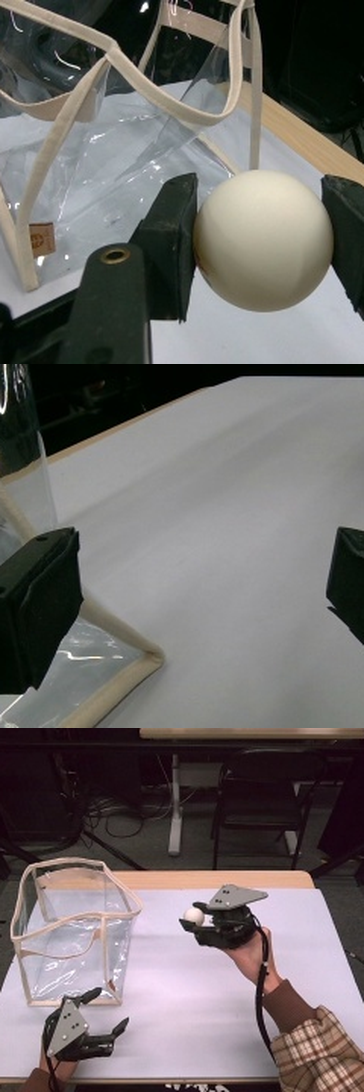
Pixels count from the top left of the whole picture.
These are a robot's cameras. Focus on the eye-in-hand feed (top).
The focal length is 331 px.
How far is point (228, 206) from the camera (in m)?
0.09
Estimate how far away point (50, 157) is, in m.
0.24
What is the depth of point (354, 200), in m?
0.08
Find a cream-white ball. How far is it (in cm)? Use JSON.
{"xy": [261, 238], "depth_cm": 8.2}
